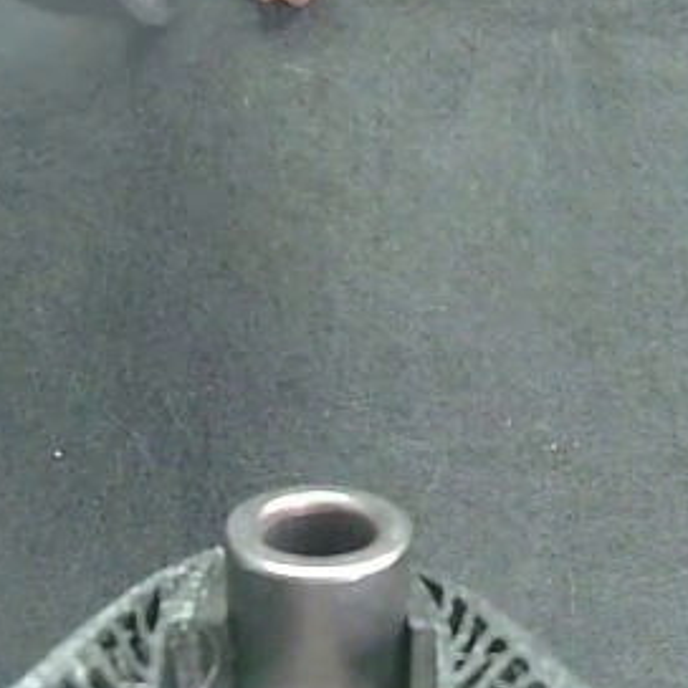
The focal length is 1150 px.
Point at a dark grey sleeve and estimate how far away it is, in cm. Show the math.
Location: (317, 666)
Edges: (233, 678), (410, 674)
Apparent size = sqrt((410 - 233)^2 + (678 - 674)^2) = 177 px
Actual size ≈ 1.9 cm
Depth = focal length * actual size / apparent size = 1150 * 1.9 / 177 = 12.3 cm
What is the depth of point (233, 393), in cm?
24.6
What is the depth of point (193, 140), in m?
0.25
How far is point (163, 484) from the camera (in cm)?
24.1
